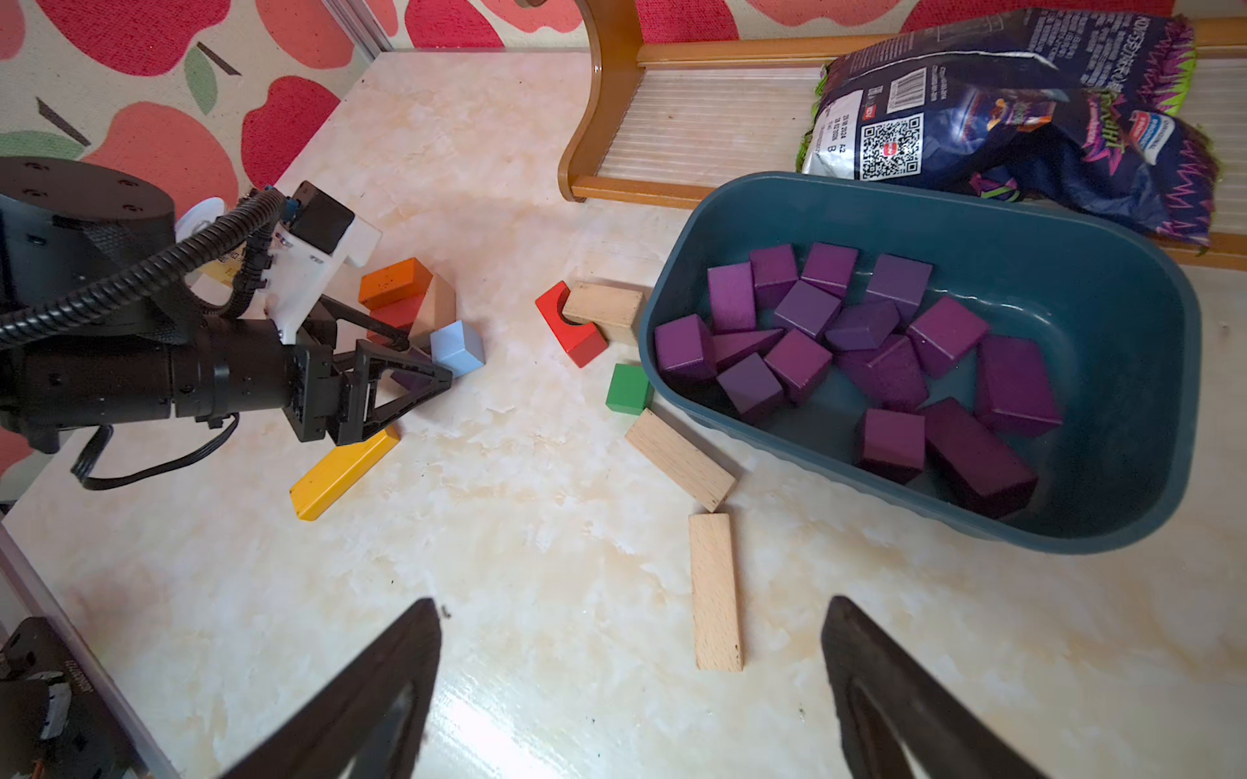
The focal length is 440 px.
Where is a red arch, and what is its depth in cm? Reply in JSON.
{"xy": [570, 331], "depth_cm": 32.8}
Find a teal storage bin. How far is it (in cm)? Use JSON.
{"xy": [1133, 404], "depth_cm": 20.5}
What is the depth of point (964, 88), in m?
0.25
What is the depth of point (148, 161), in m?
0.53
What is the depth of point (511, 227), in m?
0.43
